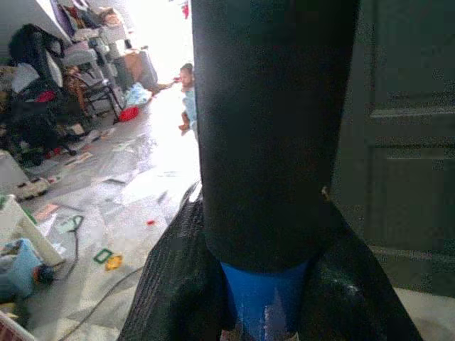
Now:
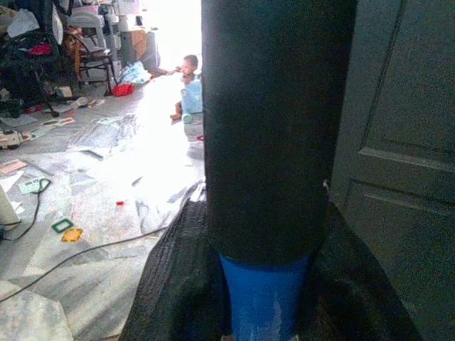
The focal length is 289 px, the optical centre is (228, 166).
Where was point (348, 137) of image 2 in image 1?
[354, 104]
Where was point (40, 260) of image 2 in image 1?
[90, 292]
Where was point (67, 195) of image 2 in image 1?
[100, 226]
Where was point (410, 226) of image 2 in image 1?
[442, 179]
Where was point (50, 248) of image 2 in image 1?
[96, 279]
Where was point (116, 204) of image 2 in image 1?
[148, 224]
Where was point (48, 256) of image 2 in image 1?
[97, 287]
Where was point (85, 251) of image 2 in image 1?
[129, 275]
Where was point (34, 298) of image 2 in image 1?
[93, 328]
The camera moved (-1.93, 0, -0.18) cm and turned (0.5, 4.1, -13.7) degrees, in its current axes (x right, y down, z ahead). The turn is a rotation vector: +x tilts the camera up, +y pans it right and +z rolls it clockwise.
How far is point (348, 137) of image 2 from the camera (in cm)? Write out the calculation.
Same point in image 1: (354, 104)
Lens distortion: small
Corrected for the turn = (354, 104) rotated by (-0.5, -4.1, 13.7) degrees = (340, 137)
Disparity in x = 340 - 348 = -8 px, too small to triangulate
Depth ≈ 66.2 cm
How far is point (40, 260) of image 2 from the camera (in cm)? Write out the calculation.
Same point in image 1: (90, 292)
Lens distortion: small
Corrected for the turn = (90, 292) rotated by (-0.5, -4.1, 13.7) degrees = (35, 260)
Disparity in x = 35 - 40 = -5 px, too small to triangulate
Depth ≈ 116.2 cm
